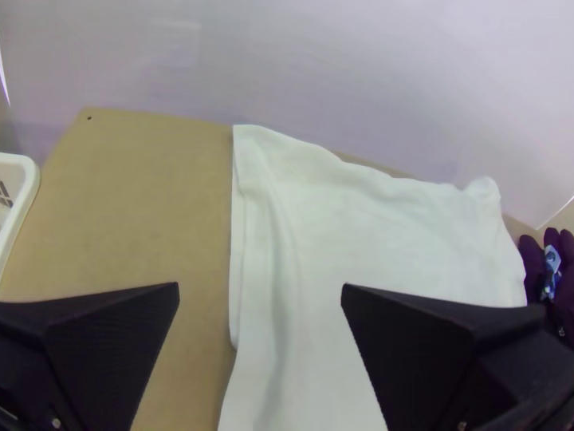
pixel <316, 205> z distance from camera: 13.4 inches
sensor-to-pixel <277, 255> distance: 11.2 inches
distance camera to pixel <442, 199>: 17.7 inches
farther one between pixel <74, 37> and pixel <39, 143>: pixel <39, 143>
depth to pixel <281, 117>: 19.5 inches
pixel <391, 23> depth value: 13.3 inches
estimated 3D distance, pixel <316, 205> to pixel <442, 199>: 10.8 inches
